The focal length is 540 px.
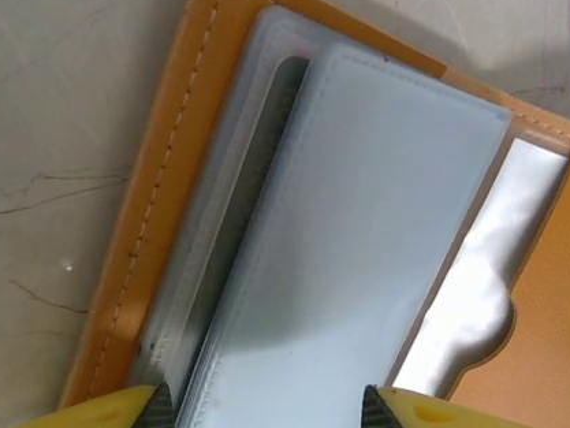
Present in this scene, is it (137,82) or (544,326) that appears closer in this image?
(137,82)

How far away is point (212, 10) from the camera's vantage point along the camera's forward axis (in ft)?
0.25

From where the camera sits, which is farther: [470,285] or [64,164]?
[470,285]

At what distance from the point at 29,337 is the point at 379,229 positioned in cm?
6.4

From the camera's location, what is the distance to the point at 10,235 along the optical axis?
7.5 centimetres

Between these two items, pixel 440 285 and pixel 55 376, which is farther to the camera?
pixel 440 285

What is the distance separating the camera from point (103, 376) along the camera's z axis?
0.298 feet

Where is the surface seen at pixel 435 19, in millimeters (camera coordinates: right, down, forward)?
(30, -38, 107)

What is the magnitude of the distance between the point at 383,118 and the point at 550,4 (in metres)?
0.07

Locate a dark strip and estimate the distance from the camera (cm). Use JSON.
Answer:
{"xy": [259, 148], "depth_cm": 8.7}

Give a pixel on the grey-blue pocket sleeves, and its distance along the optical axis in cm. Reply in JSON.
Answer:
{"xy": [367, 264], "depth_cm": 10.6}

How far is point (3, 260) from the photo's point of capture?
2.99 inches

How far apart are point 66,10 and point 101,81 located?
0.01 metres

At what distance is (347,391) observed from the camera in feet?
0.40

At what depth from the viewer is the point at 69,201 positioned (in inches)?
3.08

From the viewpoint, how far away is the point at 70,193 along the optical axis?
7.8cm

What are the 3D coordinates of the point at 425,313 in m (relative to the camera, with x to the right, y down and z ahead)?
(0.035, 0.025, 0.135)

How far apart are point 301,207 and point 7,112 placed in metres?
0.05

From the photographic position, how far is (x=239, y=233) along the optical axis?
3.57 inches
